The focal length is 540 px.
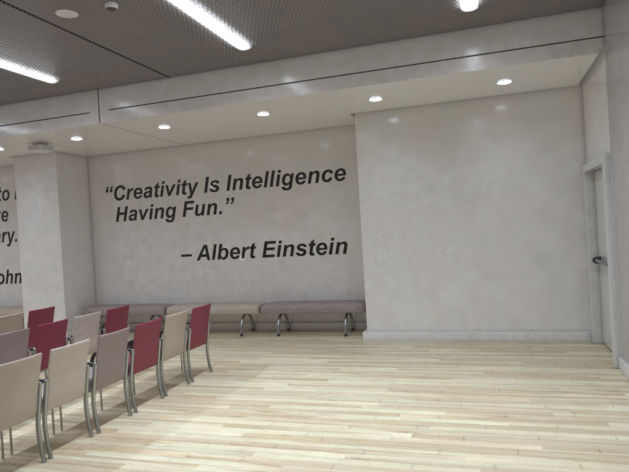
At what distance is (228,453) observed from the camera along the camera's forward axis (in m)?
4.33

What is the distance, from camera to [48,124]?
8300 mm

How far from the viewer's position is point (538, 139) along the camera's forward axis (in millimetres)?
7637

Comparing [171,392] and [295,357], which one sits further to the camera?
[295,357]

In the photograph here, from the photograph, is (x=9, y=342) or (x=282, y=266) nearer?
(x=9, y=342)

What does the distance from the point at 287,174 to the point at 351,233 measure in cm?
157

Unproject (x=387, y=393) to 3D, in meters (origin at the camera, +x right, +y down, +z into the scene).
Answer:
(0.76, 1.63, 5.65)

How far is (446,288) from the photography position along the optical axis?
807cm

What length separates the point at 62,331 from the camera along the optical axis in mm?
6228

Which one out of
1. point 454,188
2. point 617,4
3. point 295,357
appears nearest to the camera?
point 617,4

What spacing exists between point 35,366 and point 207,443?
1504 mm

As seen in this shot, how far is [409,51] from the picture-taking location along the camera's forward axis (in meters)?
6.63

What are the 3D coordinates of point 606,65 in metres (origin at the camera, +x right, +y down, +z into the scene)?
(3.19, -1.87, 5.95)

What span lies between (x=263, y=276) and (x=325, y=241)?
1.34m

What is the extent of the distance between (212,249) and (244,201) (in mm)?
1102

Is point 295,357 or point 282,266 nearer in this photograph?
point 295,357

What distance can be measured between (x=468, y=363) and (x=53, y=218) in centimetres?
789

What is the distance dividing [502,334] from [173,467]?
525 centimetres

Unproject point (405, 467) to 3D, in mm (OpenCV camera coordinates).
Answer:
(652, 1650, 3896)

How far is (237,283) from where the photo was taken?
10.0 metres

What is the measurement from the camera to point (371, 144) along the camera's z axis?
8352 millimetres

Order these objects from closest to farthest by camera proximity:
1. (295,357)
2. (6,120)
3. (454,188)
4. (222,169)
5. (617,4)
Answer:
(617,4) → (295,357) → (454,188) → (6,120) → (222,169)

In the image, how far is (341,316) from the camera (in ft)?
31.0
